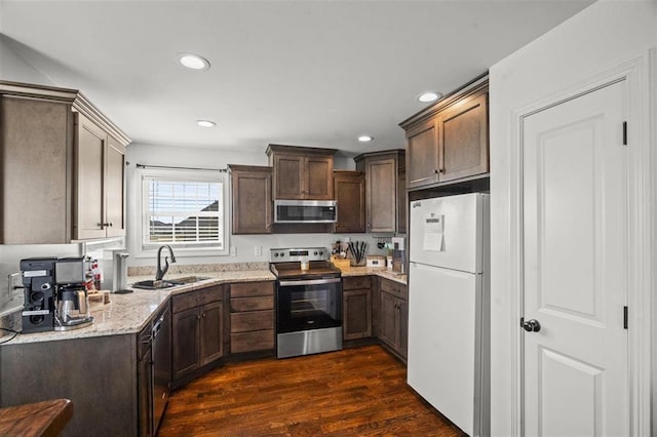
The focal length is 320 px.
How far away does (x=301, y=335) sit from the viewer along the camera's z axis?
3.56 m

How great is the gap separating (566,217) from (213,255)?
3.58 meters

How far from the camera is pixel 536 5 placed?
55.7 inches

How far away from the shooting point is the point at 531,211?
1.72 metres

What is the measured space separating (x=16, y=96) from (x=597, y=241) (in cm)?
297

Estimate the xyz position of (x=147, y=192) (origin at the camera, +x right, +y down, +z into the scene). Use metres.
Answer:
(-2.14, -0.31, 3.75)

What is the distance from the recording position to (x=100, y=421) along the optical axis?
1749mm

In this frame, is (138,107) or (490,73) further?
(138,107)

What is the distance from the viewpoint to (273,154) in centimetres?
378

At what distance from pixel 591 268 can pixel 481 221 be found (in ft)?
2.24

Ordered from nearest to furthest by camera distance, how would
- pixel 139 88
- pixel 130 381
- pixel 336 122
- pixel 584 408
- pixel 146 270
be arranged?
pixel 584 408
pixel 130 381
pixel 139 88
pixel 336 122
pixel 146 270

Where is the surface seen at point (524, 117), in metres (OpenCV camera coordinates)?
(1.09, -0.56, 1.76)

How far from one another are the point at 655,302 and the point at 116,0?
2507 mm

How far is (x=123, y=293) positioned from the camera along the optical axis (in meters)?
2.69

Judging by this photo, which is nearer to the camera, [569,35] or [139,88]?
[569,35]

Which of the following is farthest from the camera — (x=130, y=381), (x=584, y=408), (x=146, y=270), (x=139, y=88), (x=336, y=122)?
(x=146, y=270)

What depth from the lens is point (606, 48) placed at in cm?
137

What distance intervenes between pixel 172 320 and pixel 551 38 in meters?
3.26

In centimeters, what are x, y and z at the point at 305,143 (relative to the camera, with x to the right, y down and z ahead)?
(-27, -89, 374)

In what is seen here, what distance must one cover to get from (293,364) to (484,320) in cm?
209

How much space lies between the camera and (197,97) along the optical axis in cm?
243

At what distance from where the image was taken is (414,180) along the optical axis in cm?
280
